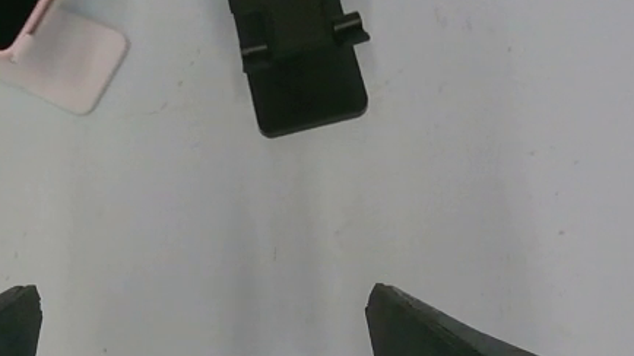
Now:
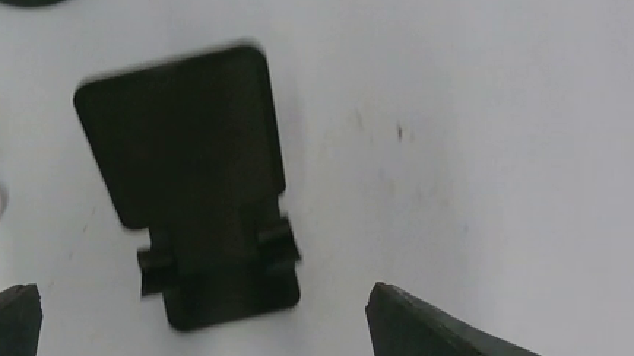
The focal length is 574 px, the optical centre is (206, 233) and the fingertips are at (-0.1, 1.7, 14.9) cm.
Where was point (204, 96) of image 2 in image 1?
out of view
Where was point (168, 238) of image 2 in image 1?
[266, 25]
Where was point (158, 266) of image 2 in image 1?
[256, 50]
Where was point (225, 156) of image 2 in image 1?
out of view
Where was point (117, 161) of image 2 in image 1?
out of view
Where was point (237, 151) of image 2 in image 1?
out of view
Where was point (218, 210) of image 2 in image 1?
out of view
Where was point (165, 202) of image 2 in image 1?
out of view
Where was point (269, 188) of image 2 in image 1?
out of view
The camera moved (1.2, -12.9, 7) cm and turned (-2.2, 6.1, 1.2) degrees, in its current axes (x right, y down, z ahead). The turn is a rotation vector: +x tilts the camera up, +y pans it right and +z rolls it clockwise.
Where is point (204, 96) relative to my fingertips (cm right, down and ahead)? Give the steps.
In image 1: out of view, so can't triangulate
Depth ≈ 19.7 cm
Right of the camera = (x - centre x) × depth / focal length = (204 - 206) × 19.7 / 574 = -0.1 cm
Down from the camera = (y - centre y) × depth / focal length = (96 - 233) × 19.7 / 574 = -4.7 cm
Offset = (right, down, depth) - fingertips = (-0.1, -4.7, 19.7) - (-0.1, 1.7, 14.9) = (0.0, -6.4, 4.8) cm
Would the fingertips close on that exact spot? no
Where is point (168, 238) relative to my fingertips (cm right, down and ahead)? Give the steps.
In image 1: (266, 25)
Lens distortion: small
With the camera's turn undone = (266, 25) rotated by (2.2, -6.1, -1.2) degrees = (200, 0)
Disparity in y = 0 - 238 = -238 px
Pixels from centre = 0 - 233 = -233 px
Depth = (focal length × move down - pixels from centre × move ahead) / disparity = (574 × (-12.9) - (-233) × 7) / (-238) = (-7404.6 - (-1631)) / (-238) = -5773.6 / (-238) = 24.3 cm
Right of the camera = (x - centre x) × depth / focal length = (168 - 206) × 24.3 / 574 = -1.6 cm
Down from the camera = (y - centre y) × depth / focal length = (238 - 233) × 24.3 / 574 = 0.2 cm
Offset = (right, down, depth) - fingertips = (-1.6, 0.2, 24.3) - (-0.1, 1.7, 14.9) = (-1.5, -1.5, 9.4) cm
Would the fingertips close on that exact spot? no
